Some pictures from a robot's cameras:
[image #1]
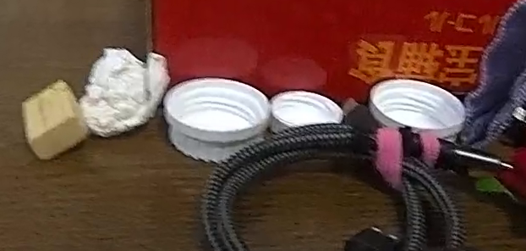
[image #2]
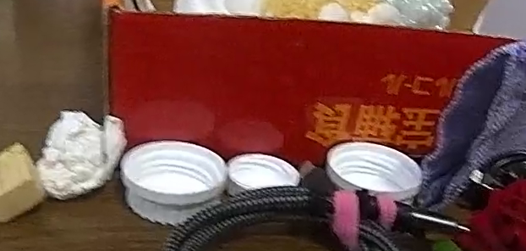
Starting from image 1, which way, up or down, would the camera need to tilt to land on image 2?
up
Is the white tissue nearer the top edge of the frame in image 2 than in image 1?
no
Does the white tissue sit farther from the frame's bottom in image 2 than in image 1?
no
